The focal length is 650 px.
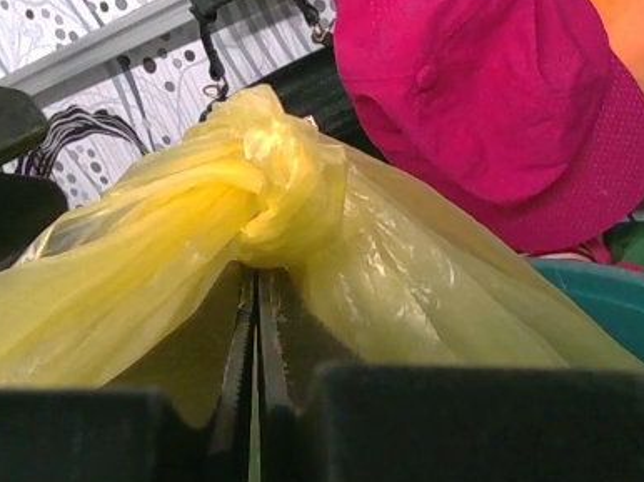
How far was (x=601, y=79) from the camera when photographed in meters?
0.417

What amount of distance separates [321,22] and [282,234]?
47.6 centimetres

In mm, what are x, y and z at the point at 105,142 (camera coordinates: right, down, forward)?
(-233, -106, 676)

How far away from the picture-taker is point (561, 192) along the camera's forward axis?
1.521 feet

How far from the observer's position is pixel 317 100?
51.6 cm

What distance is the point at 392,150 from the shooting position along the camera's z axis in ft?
1.551

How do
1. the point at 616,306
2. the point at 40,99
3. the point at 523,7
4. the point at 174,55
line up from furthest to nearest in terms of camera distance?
the point at 40,99 > the point at 174,55 > the point at 523,7 > the point at 616,306

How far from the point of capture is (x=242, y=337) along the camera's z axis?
0.097 meters

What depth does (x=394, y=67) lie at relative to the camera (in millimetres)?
390

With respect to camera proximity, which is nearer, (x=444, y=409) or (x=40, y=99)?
(x=444, y=409)

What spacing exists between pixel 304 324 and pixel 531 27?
0.345 metres

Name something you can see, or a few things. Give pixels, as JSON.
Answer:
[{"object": "knot", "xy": [276, 189]}]

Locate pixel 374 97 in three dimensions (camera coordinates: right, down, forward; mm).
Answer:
(32, -89, 400)

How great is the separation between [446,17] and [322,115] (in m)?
0.156

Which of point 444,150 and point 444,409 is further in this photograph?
point 444,150

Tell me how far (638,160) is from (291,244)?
0.416 m

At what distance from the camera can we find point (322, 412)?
0.115ft

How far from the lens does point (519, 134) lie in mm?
421
